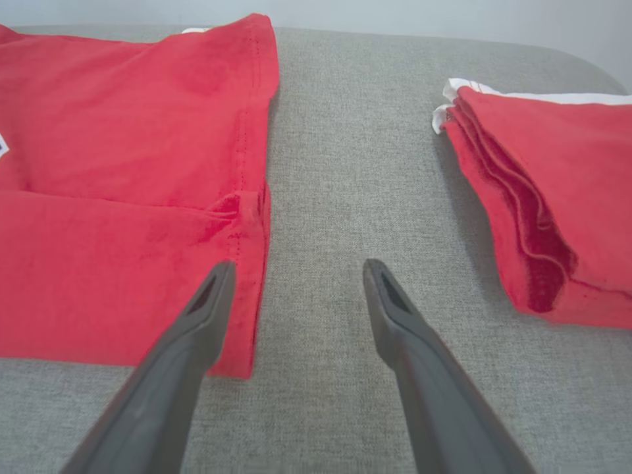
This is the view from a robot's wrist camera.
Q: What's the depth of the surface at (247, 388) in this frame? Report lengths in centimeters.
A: 12.2 cm.
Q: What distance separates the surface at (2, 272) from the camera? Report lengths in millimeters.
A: 129 mm.
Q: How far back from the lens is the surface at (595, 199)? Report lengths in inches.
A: 5.3 in.
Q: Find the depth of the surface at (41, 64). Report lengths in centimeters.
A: 23.3 cm.
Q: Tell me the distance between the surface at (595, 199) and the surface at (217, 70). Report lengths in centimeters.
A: 22.5 cm.
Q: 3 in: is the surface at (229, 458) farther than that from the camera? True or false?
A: True.
